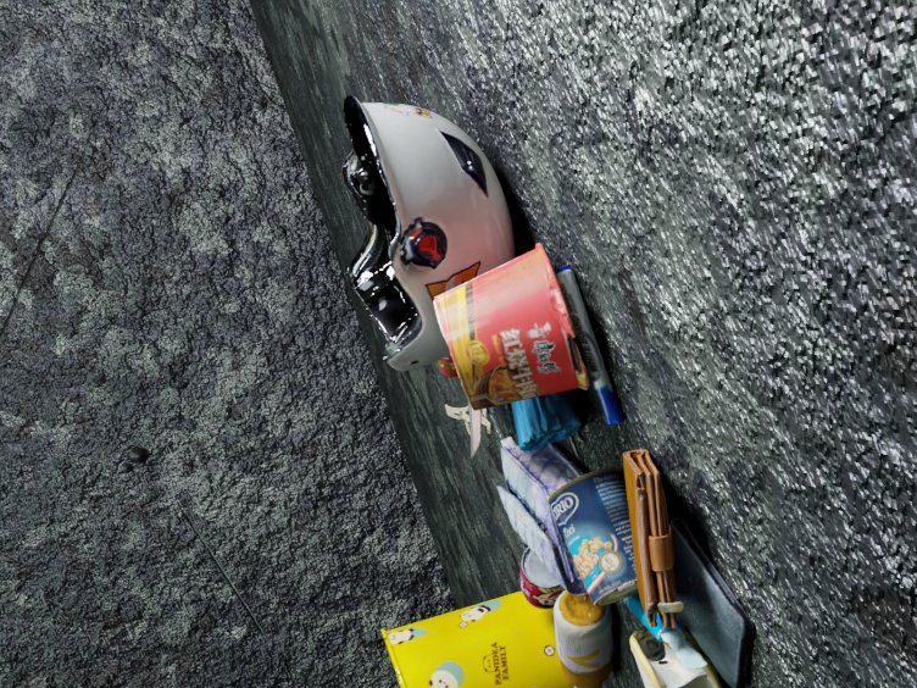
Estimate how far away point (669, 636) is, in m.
0.964
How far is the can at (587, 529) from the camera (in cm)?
103.9
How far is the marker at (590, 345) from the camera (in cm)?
98.5
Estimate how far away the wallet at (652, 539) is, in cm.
91.8
